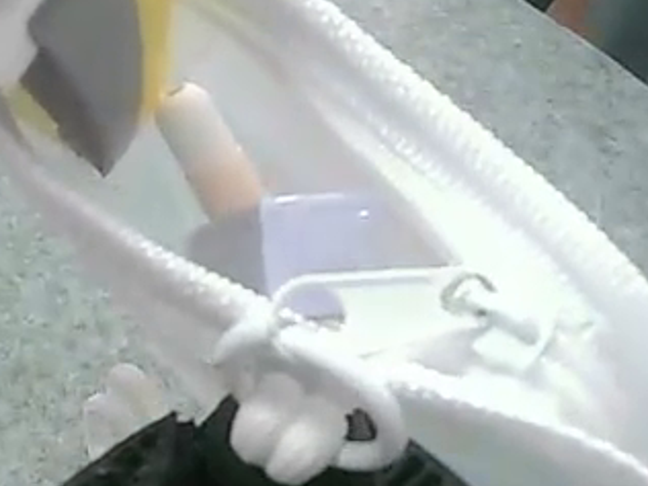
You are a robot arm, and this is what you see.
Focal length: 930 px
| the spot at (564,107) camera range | 41.9 cm |
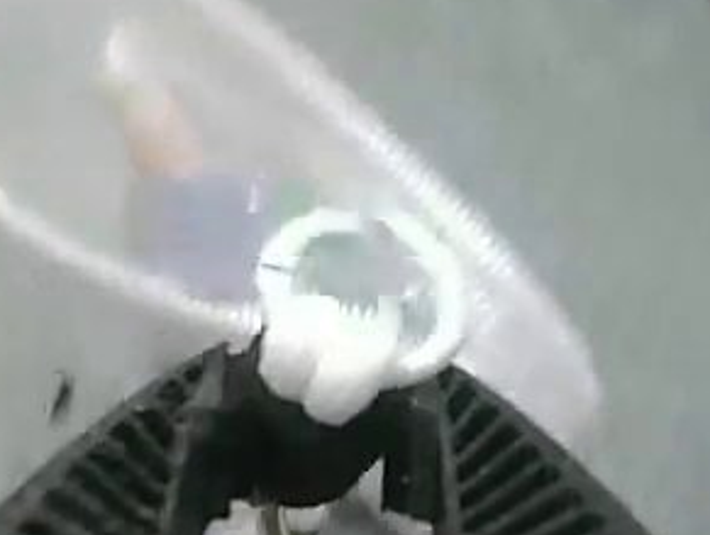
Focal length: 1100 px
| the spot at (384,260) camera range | 13.2 cm |
